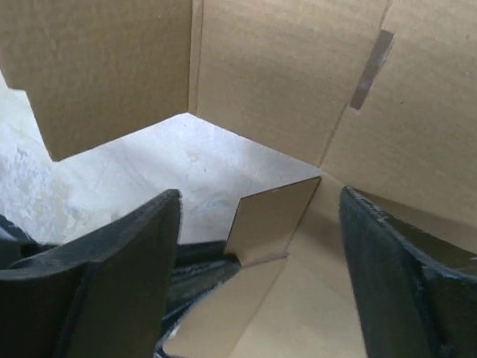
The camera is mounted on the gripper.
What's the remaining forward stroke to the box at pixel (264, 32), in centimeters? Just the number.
3.7
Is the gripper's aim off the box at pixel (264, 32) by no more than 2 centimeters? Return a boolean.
false
